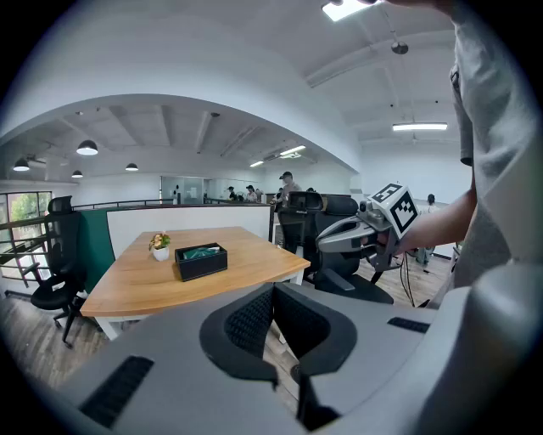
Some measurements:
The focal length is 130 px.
Say which is nearer to the lens: pixel (224,253) or pixel (260,100).

pixel (224,253)

depth of pixel (193,131)
(in m)

3.73 metres

Depth of pixel (172,117) from the viewer? (in m)

2.76 metres

